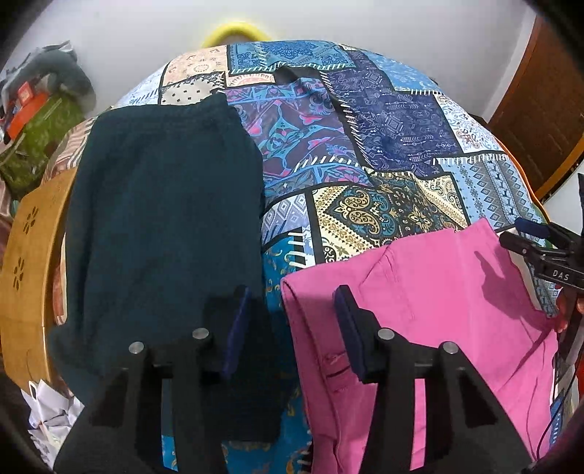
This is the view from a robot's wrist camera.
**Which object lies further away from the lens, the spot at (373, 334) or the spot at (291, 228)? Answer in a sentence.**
In this photo, of the spot at (373, 334) and the spot at (291, 228), the more distant one is the spot at (291, 228).

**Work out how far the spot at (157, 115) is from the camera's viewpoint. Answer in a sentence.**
From the lens, the spot at (157, 115) is about 176 millimetres away.

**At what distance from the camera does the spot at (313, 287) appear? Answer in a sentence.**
The z-distance from the camera to the spot at (313, 287) is 124 millimetres.

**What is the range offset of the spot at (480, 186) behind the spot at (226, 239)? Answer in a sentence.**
The depth gap between the spot at (226, 239) and the farther spot at (480, 186) is 118 millimetres.

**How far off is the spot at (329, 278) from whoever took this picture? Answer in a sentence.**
In camera coordinates, the spot at (329, 278) has a depth of 132 millimetres.

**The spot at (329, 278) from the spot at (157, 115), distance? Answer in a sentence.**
In the real scene, the spot at (329, 278) and the spot at (157, 115) are separated by 224 millimetres, point to point.

